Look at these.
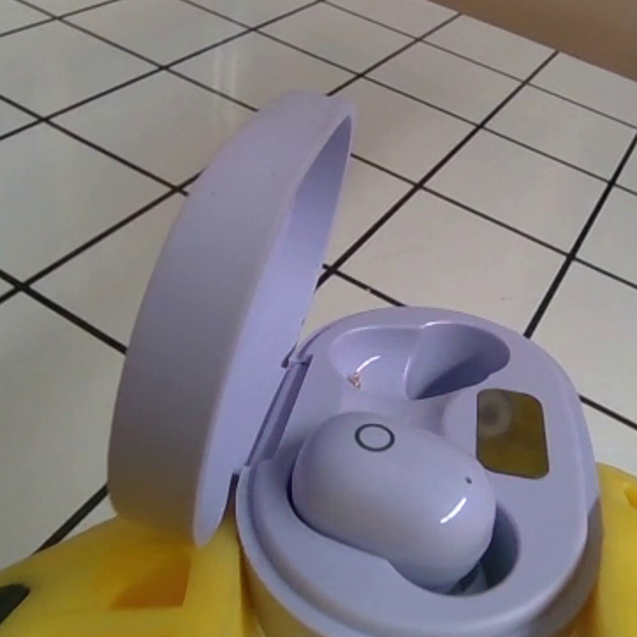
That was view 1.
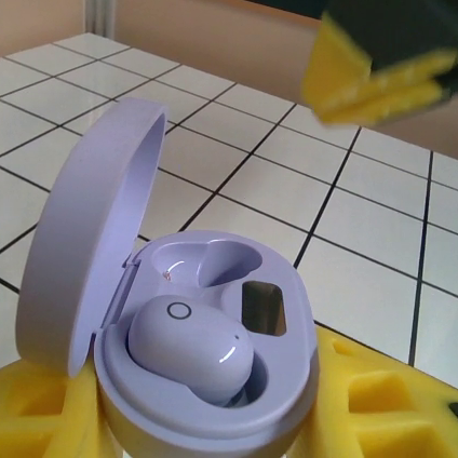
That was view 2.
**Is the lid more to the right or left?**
left

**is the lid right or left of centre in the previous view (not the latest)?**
left

